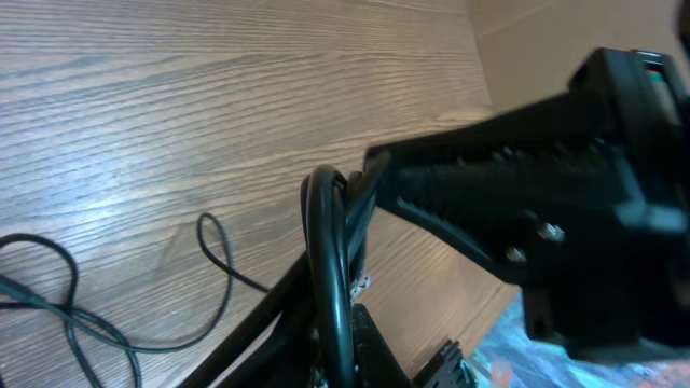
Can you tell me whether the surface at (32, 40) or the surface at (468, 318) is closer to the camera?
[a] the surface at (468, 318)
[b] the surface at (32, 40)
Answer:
b
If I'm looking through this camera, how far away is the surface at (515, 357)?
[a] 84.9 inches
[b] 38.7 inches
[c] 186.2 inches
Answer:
b
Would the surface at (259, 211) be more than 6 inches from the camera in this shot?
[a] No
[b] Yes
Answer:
b
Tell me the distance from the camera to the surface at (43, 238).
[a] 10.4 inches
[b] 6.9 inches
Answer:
a
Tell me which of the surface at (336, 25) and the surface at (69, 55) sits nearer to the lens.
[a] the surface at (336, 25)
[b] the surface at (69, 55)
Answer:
b
